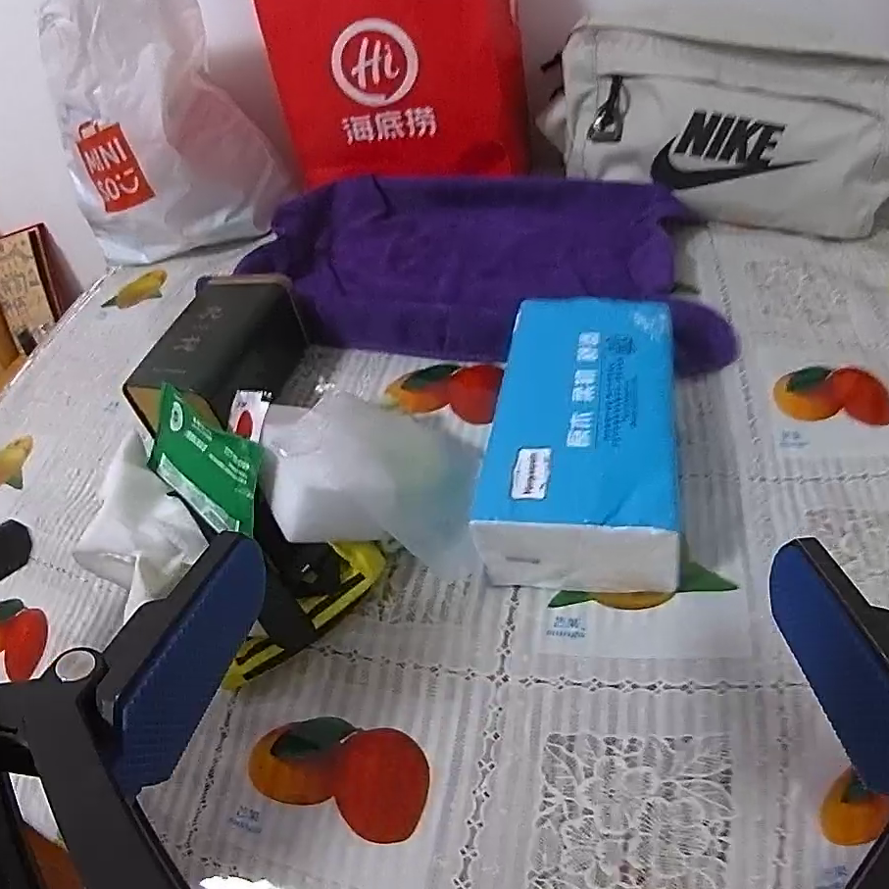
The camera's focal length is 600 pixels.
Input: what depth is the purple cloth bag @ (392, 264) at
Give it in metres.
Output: roughly 0.503 metres
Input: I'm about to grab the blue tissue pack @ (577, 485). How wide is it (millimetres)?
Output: roughly 85 millimetres
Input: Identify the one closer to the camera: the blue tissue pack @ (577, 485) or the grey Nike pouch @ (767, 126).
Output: the blue tissue pack
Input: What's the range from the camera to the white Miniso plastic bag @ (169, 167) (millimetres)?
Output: roughly 489 millimetres
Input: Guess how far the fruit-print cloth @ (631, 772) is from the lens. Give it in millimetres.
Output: roughly 201 millimetres
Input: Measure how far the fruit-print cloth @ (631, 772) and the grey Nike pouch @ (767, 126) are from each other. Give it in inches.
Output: roughly 18.8 inches
